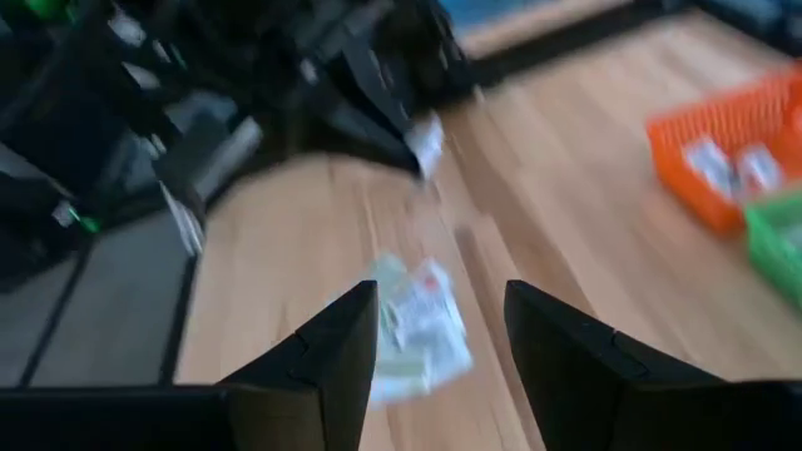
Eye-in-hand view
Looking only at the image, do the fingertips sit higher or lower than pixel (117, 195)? lower
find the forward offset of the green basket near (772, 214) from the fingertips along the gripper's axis approximately 18.1 centimeters
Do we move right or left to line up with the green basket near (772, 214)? right
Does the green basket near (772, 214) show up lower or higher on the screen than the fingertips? higher
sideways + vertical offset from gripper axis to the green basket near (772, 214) 25.5 centimeters right; 3.9 centimeters down
